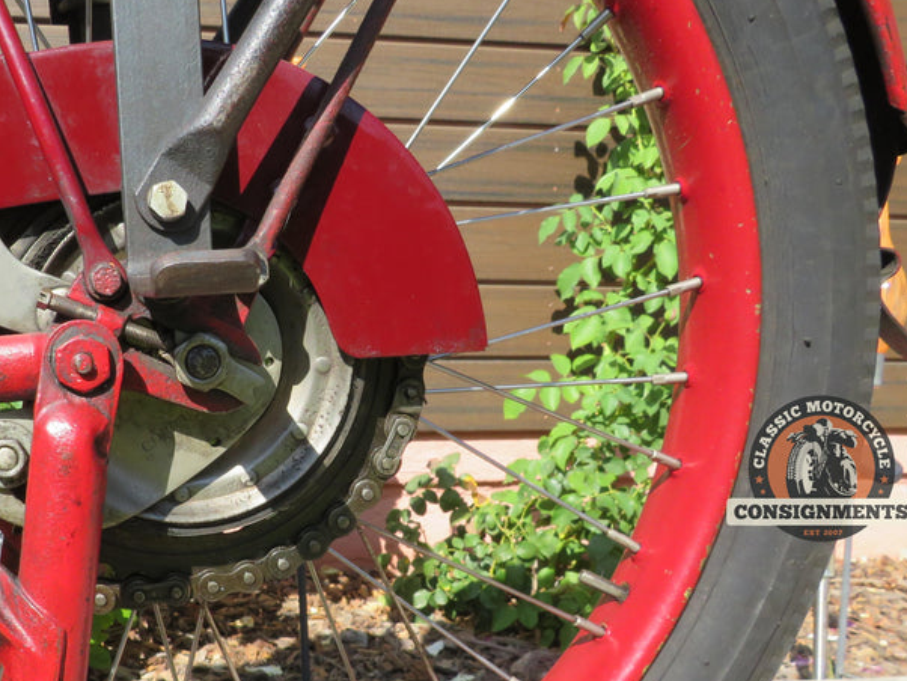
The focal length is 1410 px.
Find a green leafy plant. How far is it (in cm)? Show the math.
Position in the image: (565, 452)
Edges: (502, 629), (629, 67)
Size in the image = √((629 - 502)² + (629 - 67)²) = 576 px
Real size ≈ 38.2 cm
Distance from the camera = focal length × real size / size in the image = 1410 × 38.2 / 576 = 93.5 cm
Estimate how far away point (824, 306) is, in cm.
47.3
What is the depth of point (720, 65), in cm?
47.2
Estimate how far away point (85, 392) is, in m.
0.413
